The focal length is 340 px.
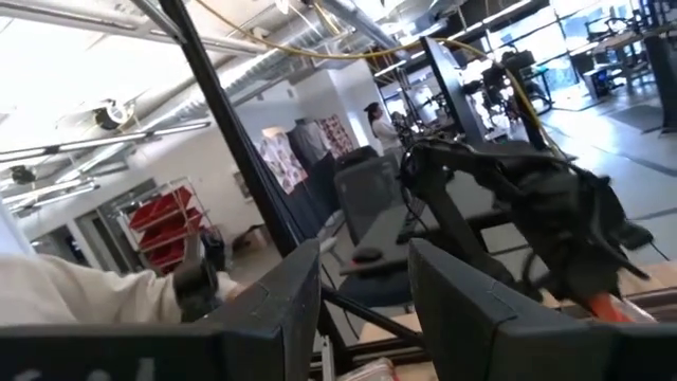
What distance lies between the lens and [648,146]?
3498 mm

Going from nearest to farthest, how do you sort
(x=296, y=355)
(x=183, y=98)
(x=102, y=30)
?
(x=296, y=355), (x=102, y=30), (x=183, y=98)

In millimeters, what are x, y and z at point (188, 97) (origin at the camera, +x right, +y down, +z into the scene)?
(-2149, -1395, 5005)

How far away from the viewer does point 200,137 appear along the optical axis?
5345mm

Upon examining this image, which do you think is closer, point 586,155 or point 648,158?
point 648,158

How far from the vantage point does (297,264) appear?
0.085 meters

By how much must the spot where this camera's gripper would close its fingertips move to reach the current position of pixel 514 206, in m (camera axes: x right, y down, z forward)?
(0.230, 0.000, 0.347)

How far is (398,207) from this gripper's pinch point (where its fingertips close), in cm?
163.0

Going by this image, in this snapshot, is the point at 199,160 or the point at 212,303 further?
the point at 199,160

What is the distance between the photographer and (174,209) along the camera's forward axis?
5.112m

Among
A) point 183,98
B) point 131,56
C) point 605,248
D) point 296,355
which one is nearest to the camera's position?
point 296,355

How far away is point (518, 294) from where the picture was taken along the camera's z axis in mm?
67

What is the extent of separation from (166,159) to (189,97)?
1.039 meters

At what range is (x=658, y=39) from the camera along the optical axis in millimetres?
3730

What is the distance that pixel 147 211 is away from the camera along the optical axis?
509.8 cm

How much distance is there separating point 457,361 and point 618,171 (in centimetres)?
419.1

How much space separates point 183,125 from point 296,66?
6.384 feet

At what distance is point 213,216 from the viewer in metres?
5.365

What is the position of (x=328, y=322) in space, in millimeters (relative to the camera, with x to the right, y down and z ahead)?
(-15, 300, 792)

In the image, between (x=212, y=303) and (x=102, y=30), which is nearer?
(x=212, y=303)

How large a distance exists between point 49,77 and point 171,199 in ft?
7.123

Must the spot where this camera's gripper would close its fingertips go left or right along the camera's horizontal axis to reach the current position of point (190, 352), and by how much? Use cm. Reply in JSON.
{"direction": "left", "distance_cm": 2.5}

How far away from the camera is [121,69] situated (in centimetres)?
395.5

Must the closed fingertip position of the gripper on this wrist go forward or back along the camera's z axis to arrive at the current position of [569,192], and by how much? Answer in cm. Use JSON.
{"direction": "forward", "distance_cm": 29.7}

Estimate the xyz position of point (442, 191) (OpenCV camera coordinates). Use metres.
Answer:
(0.219, -0.004, 0.696)

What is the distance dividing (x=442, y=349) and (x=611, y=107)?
6.569 meters
